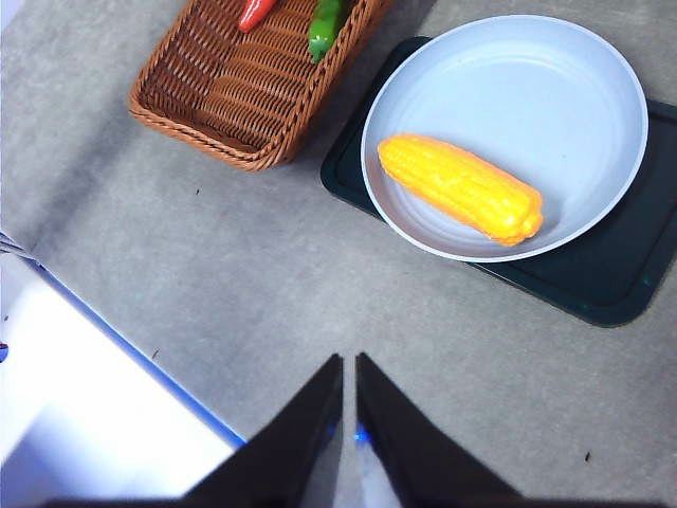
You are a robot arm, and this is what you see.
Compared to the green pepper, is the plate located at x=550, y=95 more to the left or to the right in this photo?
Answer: Right
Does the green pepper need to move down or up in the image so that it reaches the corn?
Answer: Down
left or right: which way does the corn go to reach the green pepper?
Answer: Left
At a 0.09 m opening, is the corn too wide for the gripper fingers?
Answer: No
